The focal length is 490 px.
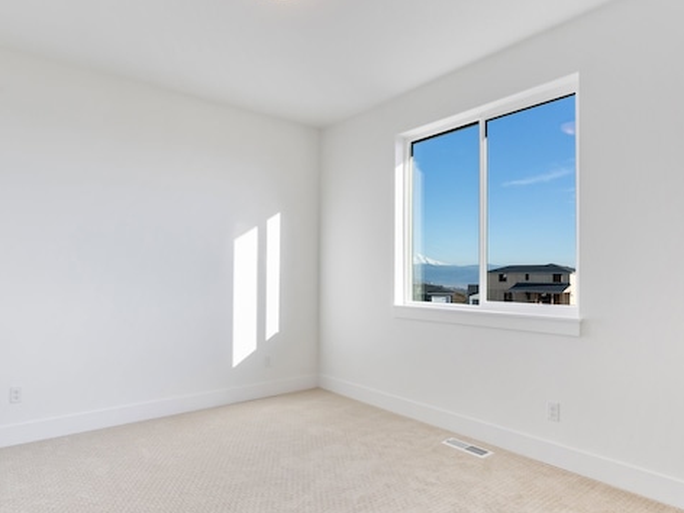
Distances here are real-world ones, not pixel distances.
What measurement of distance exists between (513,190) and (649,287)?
110 centimetres

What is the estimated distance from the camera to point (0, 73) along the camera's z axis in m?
3.14

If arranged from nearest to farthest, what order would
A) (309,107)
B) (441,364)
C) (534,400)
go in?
(534,400)
(441,364)
(309,107)

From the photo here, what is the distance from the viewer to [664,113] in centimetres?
258

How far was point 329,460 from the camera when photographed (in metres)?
2.94

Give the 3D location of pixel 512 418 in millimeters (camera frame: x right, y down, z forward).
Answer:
(1081, 1032, 3166)

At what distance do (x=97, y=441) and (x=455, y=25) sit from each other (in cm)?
344

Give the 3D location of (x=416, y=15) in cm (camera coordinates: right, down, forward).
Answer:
(42, -135, 283)

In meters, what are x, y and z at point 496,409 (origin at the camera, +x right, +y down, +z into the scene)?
(1.01, 1.00, 3.26)

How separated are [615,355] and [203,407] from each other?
296cm

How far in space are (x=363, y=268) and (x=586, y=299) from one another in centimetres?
192

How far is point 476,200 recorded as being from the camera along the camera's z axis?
3666mm

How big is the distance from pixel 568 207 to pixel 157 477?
2877 mm

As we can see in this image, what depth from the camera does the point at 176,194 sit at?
3883 mm

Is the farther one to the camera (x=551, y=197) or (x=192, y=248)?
(x=192, y=248)

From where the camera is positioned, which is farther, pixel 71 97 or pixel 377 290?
pixel 377 290

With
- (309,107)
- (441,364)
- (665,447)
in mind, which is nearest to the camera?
(665,447)

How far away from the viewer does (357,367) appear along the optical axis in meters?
4.36

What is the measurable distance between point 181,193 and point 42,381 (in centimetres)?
168

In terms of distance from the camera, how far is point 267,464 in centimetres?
286

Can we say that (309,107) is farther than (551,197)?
Yes

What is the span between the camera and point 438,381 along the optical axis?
3.63 metres

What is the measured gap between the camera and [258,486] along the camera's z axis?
258 centimetres
